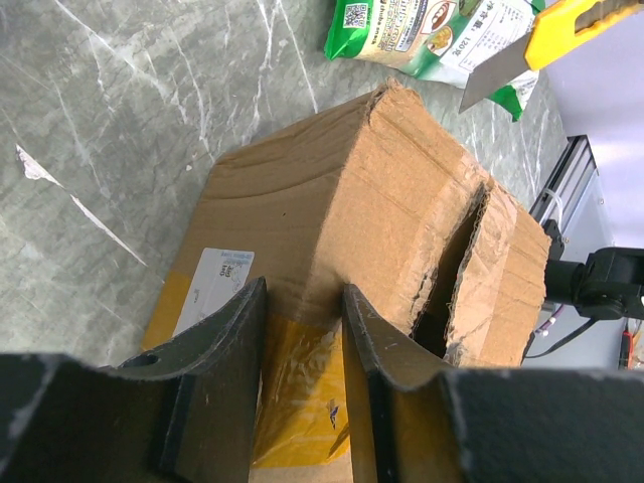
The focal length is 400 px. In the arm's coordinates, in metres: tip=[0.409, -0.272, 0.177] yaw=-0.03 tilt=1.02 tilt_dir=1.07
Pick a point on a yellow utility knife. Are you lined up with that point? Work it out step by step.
Yellow utility knife: pixel (571, 22)
Spot straight below the gripper: (305, 290)
Gap right in the image ≈ 0.077 m
Gap up in the image ≈ 0.101 m
Image right, in the arm's axes = (cos(yaw), sin(yaw)) = (cos(-0.03), sin(-0.03)) = (1.000, -0.030)
Image up, in the arm's axes = (-sin(yaw), cos(yaw)) = (0.030, 1.000)
Move = gap right · image right + gap up · image up = 0.077 · (1.000, -0.030) + 0.101 · (0.030, 1.000) = (0.080, 0.099) m
New position = tip + move = (0.409, -0.272) + (0.080, 0.099) = (0.489, -0.173) m
Length of the move = √(0.080² + 0.099²) = 0.127 m
Lined up (within 0.02 m)? 0.127 ≥ 0.02, so no
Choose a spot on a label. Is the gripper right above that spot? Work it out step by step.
Label: pixel (222, 269)
Spot straight below the gripper: (305, 290)
Gap right in the image ≈ -0.009 m
Gap up in the image ≈ 0.005 m
Image right, in the arm's axes = (cos(yaw), sin(yaw)) = (cos(-0.03), sin(-0.03)) = (1.000, -0.030)
Image up, in the arm's axes = (-sin(yaw), cos(yaw)) = (0.030, 1.000)
Move = gap right · image right + gap up · image up = -0.009 · (1.000, -0.030) + 0.005 · (0.030, 1.000) = (-0.009, 0.005) m
New position = tip + move = (0.409, -0.272) + (-0.009, 0.005) = (0.400, -0.267) m
Length of the move = √((-0.009)² + 0.005²) = 0.010 m
Lined up (within 0.02 m)? 0.010 < 0.02, so yes
